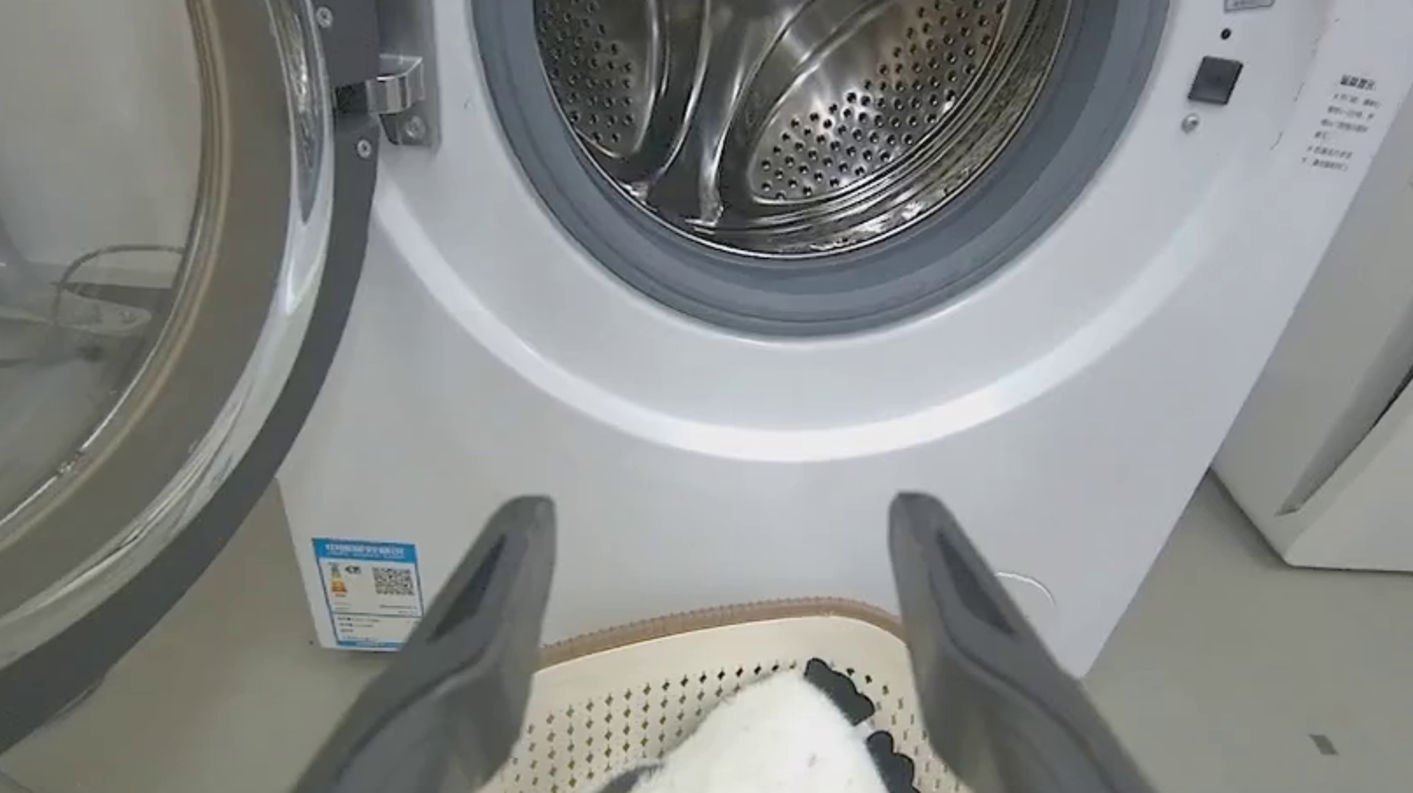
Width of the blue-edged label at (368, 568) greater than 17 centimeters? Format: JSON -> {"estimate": false}
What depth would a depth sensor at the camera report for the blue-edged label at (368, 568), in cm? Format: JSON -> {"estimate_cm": 59.5}
